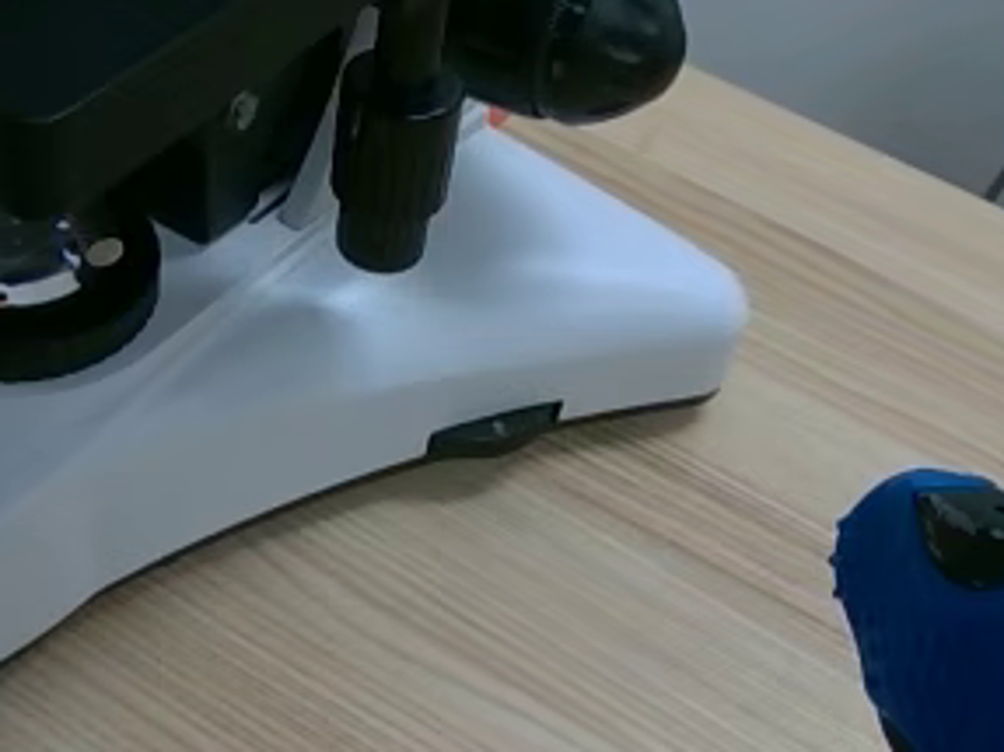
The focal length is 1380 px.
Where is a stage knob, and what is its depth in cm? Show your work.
Location: (400, 162)
Edge pixels: (336, 119), (454, 133)
Span in the image = sqrt((454 - 336)**2 + (133 - 119)**2) = 119 px
Actual span ~ 2.7 cm
Depth = focal length * actual span / span in the image = 1380 * 2.7 / 119 = 31.3 cm
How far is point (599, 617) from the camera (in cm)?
38.0
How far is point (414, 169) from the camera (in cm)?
30.1
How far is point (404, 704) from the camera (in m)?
0.353
